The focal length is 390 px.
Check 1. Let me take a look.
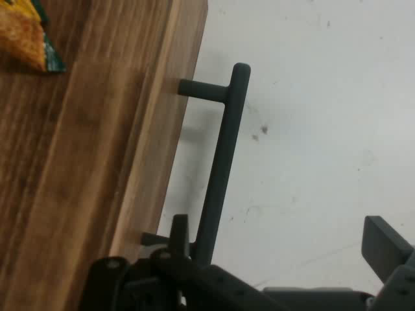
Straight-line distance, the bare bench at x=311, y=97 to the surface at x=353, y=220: 123 millimetres.
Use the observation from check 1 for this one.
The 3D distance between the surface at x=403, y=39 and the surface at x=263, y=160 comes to 182 millimetres.
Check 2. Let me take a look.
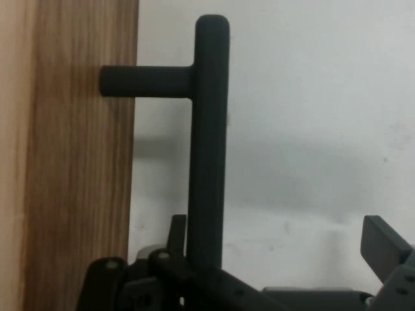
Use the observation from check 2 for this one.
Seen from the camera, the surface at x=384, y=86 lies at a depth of 230 millimetres.
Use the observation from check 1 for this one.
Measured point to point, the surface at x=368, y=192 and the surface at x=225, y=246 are 141 millimetres apart.
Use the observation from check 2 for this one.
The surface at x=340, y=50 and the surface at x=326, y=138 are 53 millimetres apart.
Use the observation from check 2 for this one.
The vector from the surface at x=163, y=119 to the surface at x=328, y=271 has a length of 133 millimetres.
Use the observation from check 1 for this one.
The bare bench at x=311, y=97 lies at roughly 384 millimetres from the camera.
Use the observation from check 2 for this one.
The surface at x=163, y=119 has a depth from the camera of 244 millimetres.
